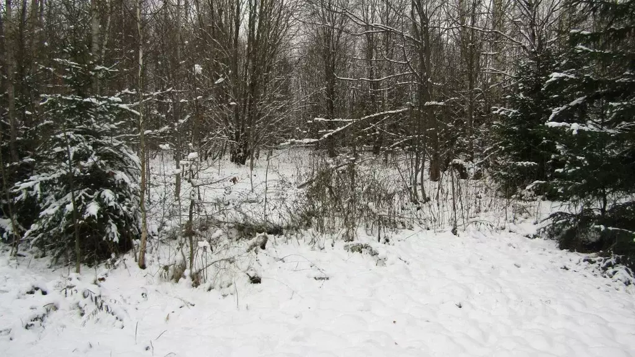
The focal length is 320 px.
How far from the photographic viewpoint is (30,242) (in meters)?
4.93

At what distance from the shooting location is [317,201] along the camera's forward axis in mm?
6656

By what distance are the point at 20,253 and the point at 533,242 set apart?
8.29 metres

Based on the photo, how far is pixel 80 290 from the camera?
3787mm

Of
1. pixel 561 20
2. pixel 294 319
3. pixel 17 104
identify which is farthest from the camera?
pixel 561 20

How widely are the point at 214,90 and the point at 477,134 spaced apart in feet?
33.4

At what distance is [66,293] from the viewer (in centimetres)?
373

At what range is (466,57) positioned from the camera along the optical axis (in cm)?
1008

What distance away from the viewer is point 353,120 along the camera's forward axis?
29.6 ft

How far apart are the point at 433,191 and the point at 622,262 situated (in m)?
4.56

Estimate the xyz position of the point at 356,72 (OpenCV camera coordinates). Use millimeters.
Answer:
(2553, -6895, 20609)

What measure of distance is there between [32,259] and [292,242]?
3.96 m

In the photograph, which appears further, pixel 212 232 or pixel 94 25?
pixel 94 25

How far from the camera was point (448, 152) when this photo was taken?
966cm

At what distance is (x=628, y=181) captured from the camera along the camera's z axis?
13.8 feet

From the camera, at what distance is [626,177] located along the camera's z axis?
166 inches

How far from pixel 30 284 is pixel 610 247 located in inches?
296

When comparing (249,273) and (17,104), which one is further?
(17,104)

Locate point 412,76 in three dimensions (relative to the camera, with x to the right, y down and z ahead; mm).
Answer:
(2861, -3086, 9617)

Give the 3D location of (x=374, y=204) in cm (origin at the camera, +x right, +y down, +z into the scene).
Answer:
(120, 54, 663)

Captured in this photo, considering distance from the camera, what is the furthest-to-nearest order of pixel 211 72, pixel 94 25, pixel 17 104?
pixel 211 72 → pixel 94 25 → pixel 17 104

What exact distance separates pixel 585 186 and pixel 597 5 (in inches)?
96.7
